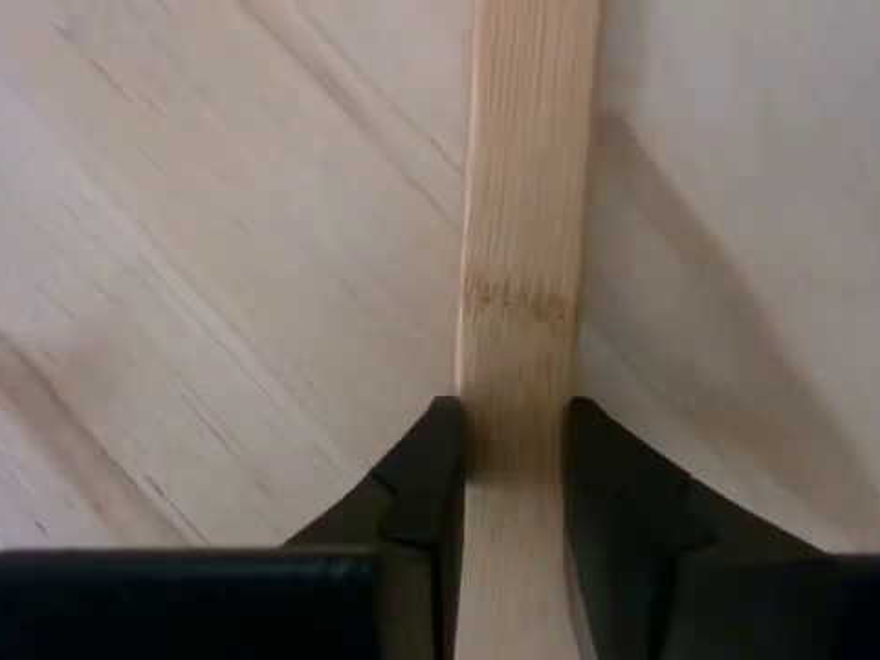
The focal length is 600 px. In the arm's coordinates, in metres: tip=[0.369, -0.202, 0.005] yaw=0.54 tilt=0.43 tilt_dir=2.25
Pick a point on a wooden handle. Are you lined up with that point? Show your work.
Wooden handle: at (519, 275)
Where the gripper would land: (519, 439)
Gap right in the image ≈ 0.000 m
Gap up in the image ≈ 0.029 m
Image right, in the arm's axes = (cos(yaw), sin(yaw)) = (cos(0.54), sin(0.54)) = (0.858, 0.514)
Image up, in the arm's axes = (-sin(yaw), cos(yaw)) = (-0.514, 0.858)
Move = gap right × image right + gap up × image up = 0.000 × (0.858, 0.514) + 0.029 × (-0.514, 0.858) = (-0.015, 0.025) m
Target = tip + move = (0.369, -0.202) + (-0.015, 0.025) = (0.354, -0.177) m
Length of the move = √((-0.015)² + 0.025²) = 0.029 m
Lined up (within 0.02 m)? 0.029 ≥ 0.02, so no
